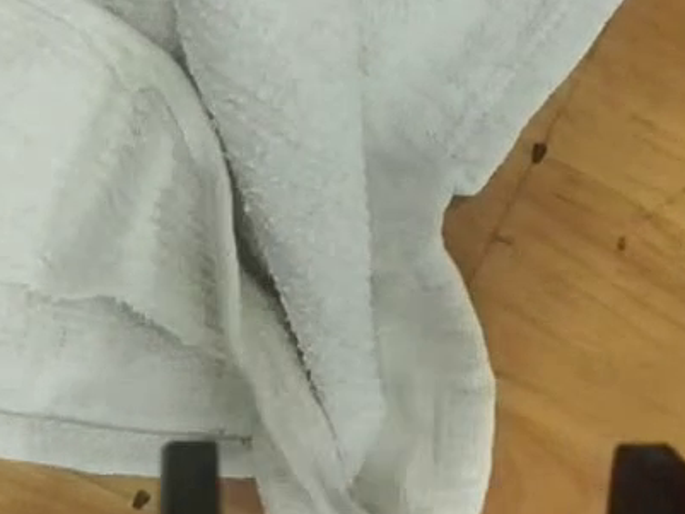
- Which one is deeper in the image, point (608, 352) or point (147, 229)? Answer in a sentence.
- The farther one is point (608, 352).
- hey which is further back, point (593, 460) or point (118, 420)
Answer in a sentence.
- Point (593, 460) is further.
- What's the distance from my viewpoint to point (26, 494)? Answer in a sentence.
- The camera is 36.8 cm from point (26, 494).
